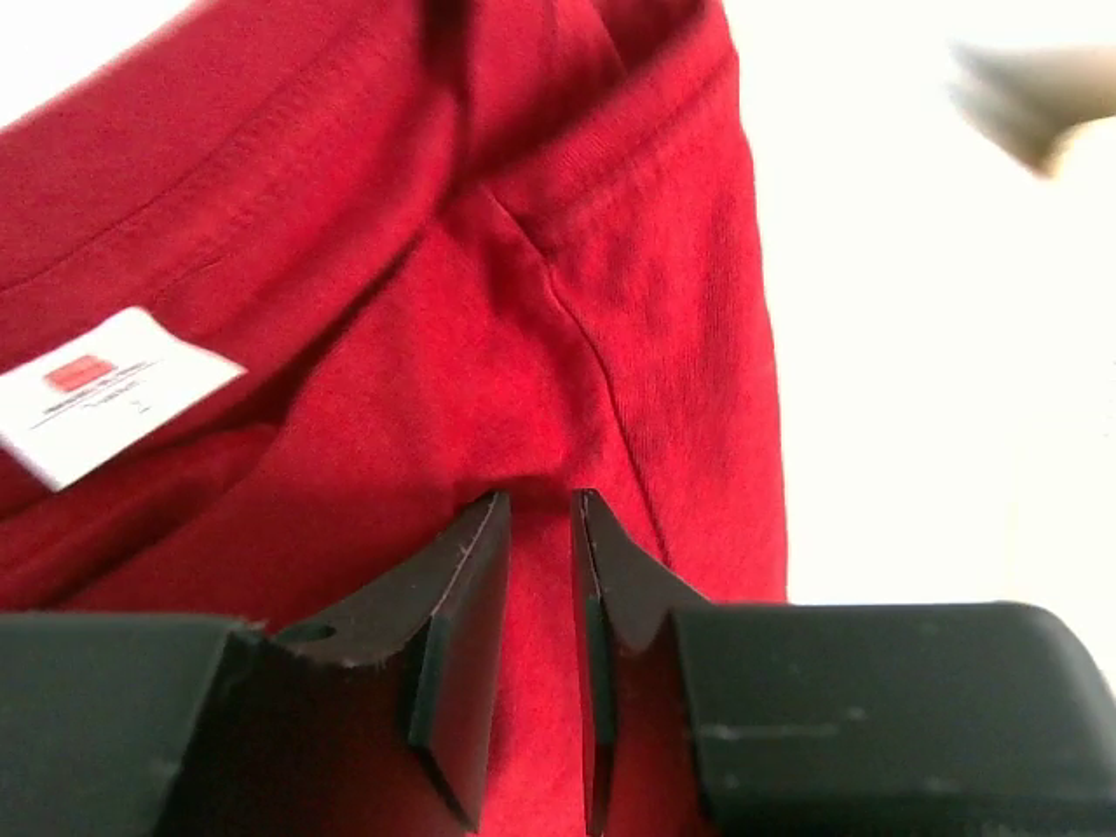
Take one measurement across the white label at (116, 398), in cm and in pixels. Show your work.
True size ≈ 1.8 cm
Edges: (78, 338), (142, 438)
Apparent size = √((142 - 78)² + (438 - 338)²) = 119 px
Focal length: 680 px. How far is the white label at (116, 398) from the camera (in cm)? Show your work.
Distance from the camera = focal length · true size / apparent size = 680 · 1.8 / 119 = 10.3 cm
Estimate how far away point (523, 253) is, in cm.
14.3
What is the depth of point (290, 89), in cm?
12.4
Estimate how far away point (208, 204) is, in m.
0.117
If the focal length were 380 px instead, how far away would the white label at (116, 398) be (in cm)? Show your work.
Distance from the camera = focal length · true size / apparent size = 380 · 1.8 / 119 = 5.7 cm
